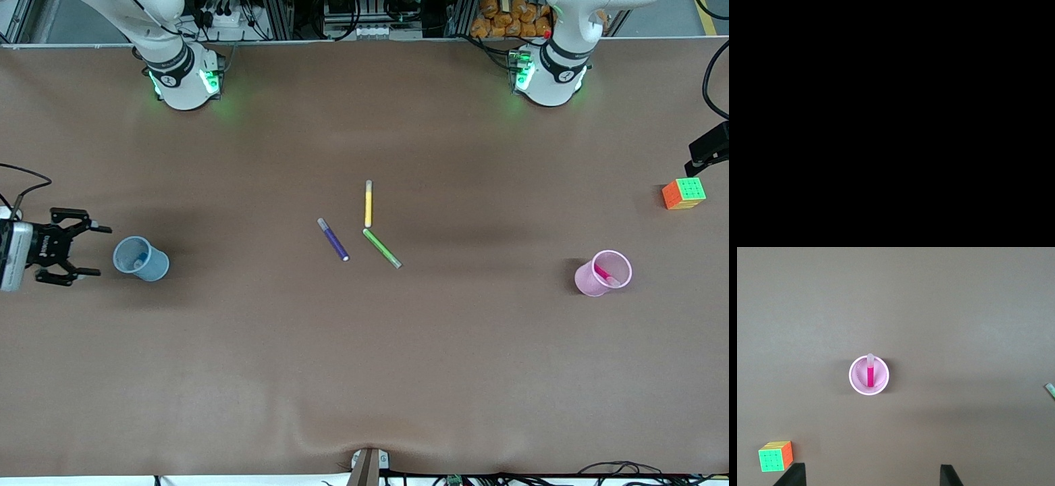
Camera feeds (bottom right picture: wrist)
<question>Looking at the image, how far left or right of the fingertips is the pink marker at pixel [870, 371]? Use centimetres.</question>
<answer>left by 3.0</answer>
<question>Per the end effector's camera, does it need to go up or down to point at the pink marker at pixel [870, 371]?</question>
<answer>up</answer>
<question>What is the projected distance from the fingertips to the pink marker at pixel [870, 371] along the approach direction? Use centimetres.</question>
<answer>38.6</answer>
